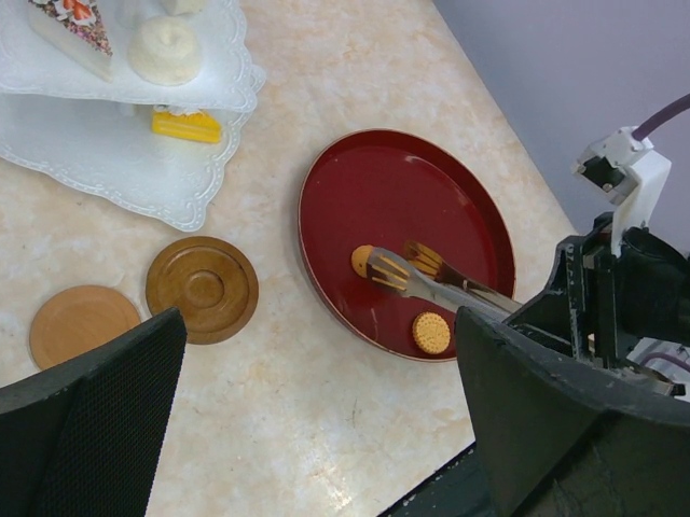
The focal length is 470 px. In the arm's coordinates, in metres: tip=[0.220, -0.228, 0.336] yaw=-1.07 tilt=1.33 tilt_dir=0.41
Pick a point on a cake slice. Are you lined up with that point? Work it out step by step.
Cake slice: pixel (81, 26)
Spot straight below the gripper: (186, 421)
Gap right in the image ≈ -0.129 m
Gap up in the image ≈ 0.251 m
Image right, in the arm's axes = (cos(yaw), sin(yaw)) = (cos(-1.07), sin(-1.07)) = (0.480, -0.877)
Image up, in the arm's axes = (-sin(yaw), cos(yaw)) = (0.877, 0.480)
Move = gap right × image right + gap up × image up = -0.129 × (0.480, -0.877) + 0.251 × (0.877, 0.480) = (0.158, 0.234) m
Goal = tip + move = (0.220, -0.228) + (0.158, 0.234) = (0.378, 0.006) m
Length of the move = √(0.158² + 0.234²) = 0.282 m
Lined up (within 0.02 m)? 0.282 ≥ 0.02, so no
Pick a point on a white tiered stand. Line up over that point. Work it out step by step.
White tiered stand: pixel (40, 113)
Spot straight below the gripper: (186, 421)
Gap right in the image ≈ -0.182 m
Gap up in the image ≈ 0.281 m
Image right, in the arm's axes = (cos(yaw), sin(yaw)) = (cos(-1.07), sin(-1.07)) = (0.480, -0.877)
Image up, in the arm's axes = (-sin(yaw), cos(yaw)) = (0.877, 0.480)
Move = gap right × image right + gap up × image up = -0.182 × (0.480, -0.877) + 0.281 × (0.877, 0.480) = (0.159, 0.294) m
Goal = tip + move = (0.220, -0.228) + (0.159, 0.294) = (0.379, 0.066) m
Length of the move = √(0.159² + 0.294²) = 0.334 m
Lined up before moving (within 0.02 m)? 0.334 ≥ 0.02, so no
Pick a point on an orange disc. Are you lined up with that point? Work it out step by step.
Orange disc: pixel (87, 315)
Spot straight below the gripper: (186, 421)
Gap right in the image ≈ -0.097 m
Gap up in the image ≈ 0.085 m
Image right, in the arm's axes = (cos(yaw), sin(yaw)) = (cos(-1.07), sin(-1.07)) = (0.480, -0.877)
Image up, in the arm's axes = (-sin(yaw), cos(yaw)) = (0.877, 0.480)
Move = gap right × image right + gap up × image up = -0.097 × (0.480, -0.877) + 0.085 × (0.877, 0.480) = (0.028, 0.126) m
Goal = tip + move = (0.220, -0.228) + (0.028, 0.126) = (0.248, -0.102) m
Length of the move = √(0.028² + 0.126²) = 0.129 m
Lined up (within 0.02 m)? 0.129 ≥ 0.02, so no
